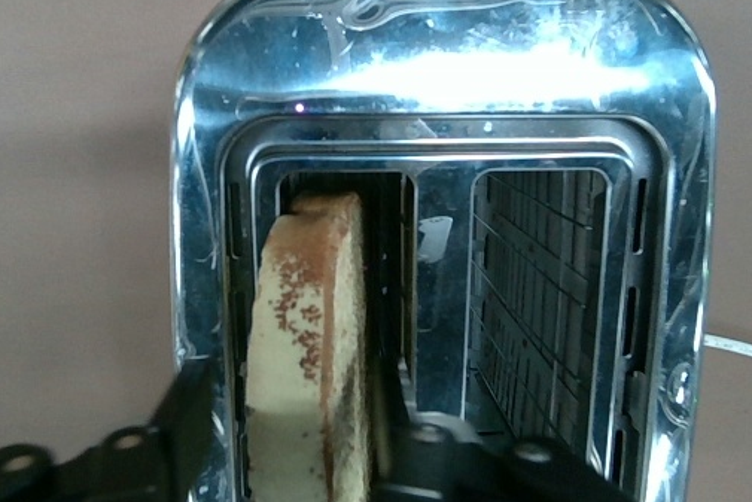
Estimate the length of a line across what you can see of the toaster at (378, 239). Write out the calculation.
True size ≈ 14.6 cm
Endpoints: (171, 241), (709, 238)
Size in the image = √((709 - 171)² + (241 - 238)²) = 538 px
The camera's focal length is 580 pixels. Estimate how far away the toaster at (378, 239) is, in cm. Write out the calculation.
Distance = focal length · true size / size in the image = 580 · 14.6 / 538 = 15.7 cm
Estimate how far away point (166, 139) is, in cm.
33.2
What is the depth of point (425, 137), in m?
0.15
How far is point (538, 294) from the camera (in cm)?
20.7
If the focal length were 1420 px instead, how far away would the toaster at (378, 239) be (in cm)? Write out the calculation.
Distance = focal length · true size / size in the image = 1420 · 14.6 / 538 = 38.5 cm
